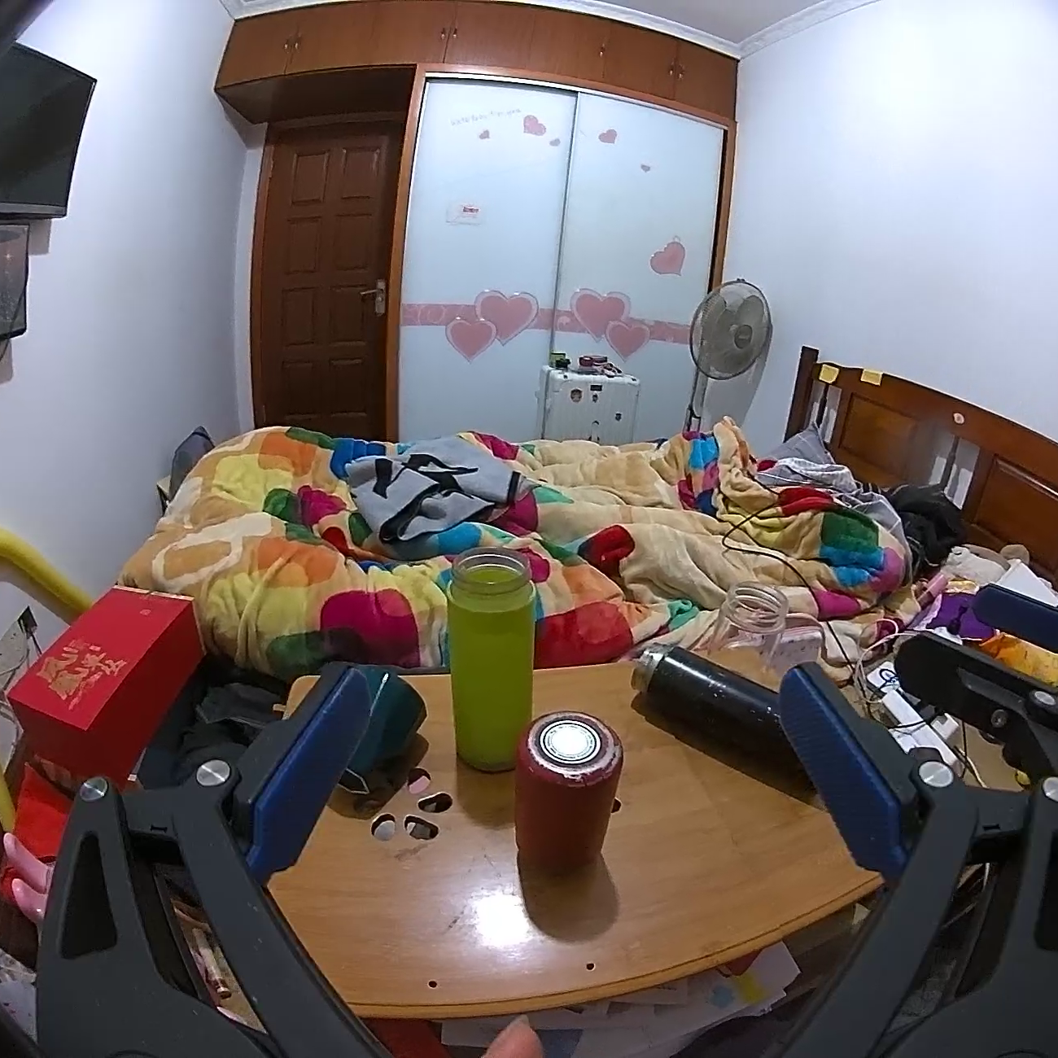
**If the robot finishes with the green bottle @ <492, 661> and moves on to the black flask @ <717, 711>, is its sideways motion in the image to the left or right?
a: left
b: right**
b

**In a depth map where nearer surfaces are rendered brighter, which of the red cup @ <568, 793> or the black flask @ <717, 711> would appear brighter?
a: the black flask
b: the red cup**
b

**Sliding the black flask @ <717, 711> straight sideways in the image until it meets the green bottle @ <492, 661>, which direction would it travel: right or left?
a: left
b: right**
a

**Suppose the robot is aiming for the red cup @ <568, 793> but is positioned above the dark teal cup @ <388, 719> by mistake. To fix this, should it move right or left?
a: right
b: left**
a

**Rebuilding this photo as paper cutout layers, should the black flask @ <717, 711> be placed behind the red cup @ <568, 793>?
a: yes
b: no**
a

